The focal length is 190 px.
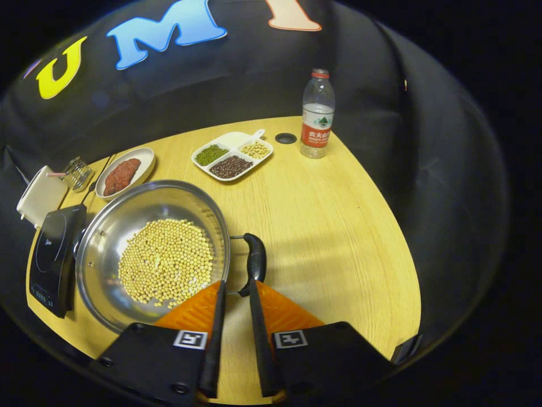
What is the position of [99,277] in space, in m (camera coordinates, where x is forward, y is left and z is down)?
(0.166, 0.267, 0.137)

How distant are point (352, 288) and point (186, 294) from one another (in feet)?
0.76

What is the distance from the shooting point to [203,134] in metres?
0.50

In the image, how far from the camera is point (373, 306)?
0.19 metres

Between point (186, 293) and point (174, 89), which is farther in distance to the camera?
point (174, 89)

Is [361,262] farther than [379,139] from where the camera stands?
No

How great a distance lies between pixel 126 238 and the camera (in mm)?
242

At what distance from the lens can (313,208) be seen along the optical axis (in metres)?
0.30

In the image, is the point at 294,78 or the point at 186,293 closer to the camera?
the point at 186,293

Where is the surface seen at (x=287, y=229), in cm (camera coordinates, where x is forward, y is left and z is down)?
(27.7, -2.6, 4.6)

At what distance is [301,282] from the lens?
0.22 m

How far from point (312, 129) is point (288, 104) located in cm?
27.4

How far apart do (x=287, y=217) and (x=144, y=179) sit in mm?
352

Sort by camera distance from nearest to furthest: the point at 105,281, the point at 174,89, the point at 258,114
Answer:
the point at 105,281, the point at 174,89, the point at 258,114

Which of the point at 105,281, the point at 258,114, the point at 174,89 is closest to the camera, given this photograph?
the point at 105,281

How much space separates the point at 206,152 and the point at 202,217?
0.787 feet

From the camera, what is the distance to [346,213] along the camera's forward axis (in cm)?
29.3

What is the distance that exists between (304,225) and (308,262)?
2.64 inches

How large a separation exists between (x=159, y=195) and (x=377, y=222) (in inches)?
15.06

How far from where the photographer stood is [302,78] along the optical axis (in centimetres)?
44.2

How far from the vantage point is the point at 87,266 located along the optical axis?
0.517 feet

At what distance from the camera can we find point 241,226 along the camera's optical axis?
0.928 ft

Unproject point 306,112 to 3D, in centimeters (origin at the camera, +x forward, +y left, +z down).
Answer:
(31.0, -7.8, -19.9)
